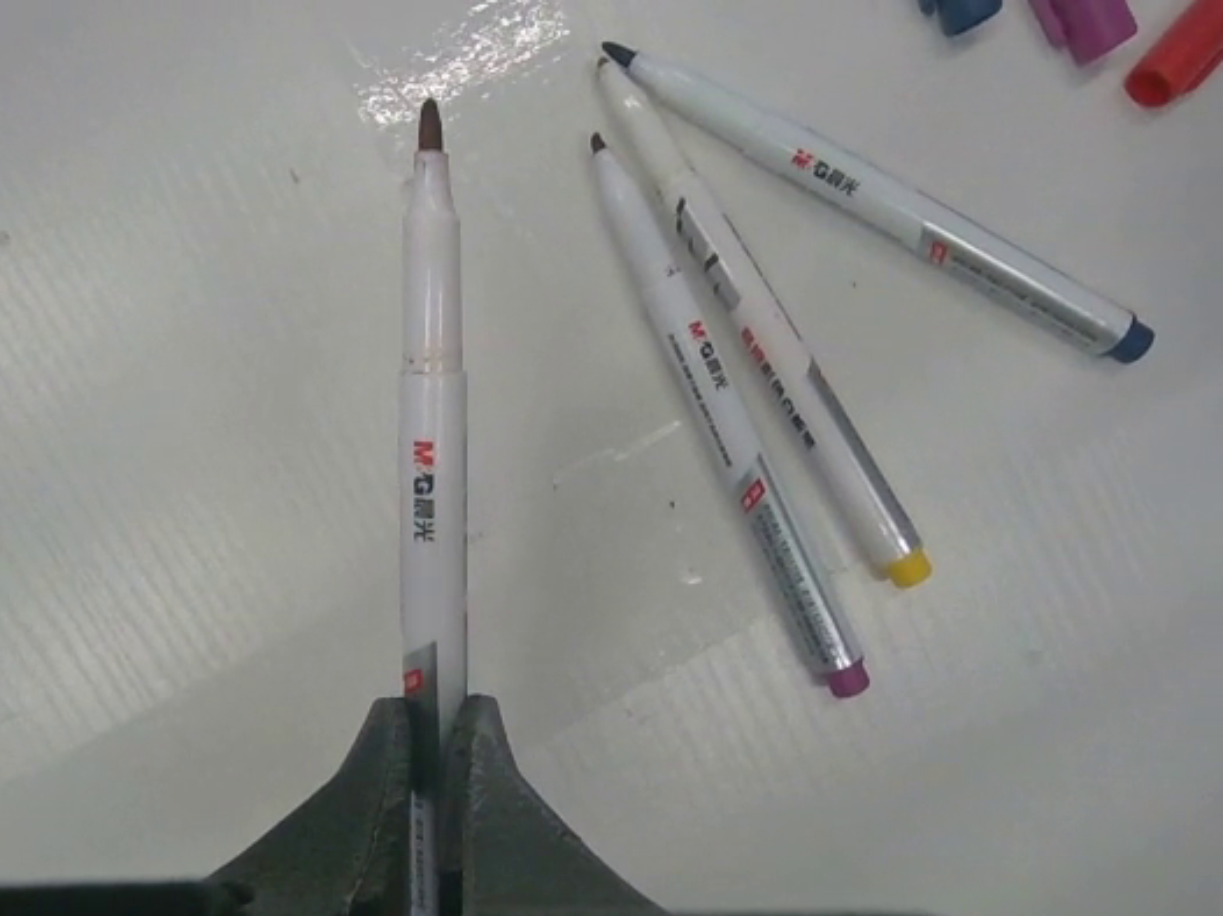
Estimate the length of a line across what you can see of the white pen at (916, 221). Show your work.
True size ≈ 13.5 cm
Edges: (604, 42), (1144, 353)
Size in pixels = sqrt((1144 - 604)^2 + (353 - 42)^2) = 623 px
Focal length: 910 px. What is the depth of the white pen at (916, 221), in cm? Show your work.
Depth = focal length * true size / size in pixels = 910 * 13.5 / 623 = 19.7 cm
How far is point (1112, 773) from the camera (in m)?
0.215
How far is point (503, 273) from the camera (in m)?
0.191
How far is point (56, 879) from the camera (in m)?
0.203
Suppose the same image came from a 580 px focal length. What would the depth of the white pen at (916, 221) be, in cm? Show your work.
Depth = focal length * true size / size in pixels = 580 * 13.5 / 623 = 12.6 cm
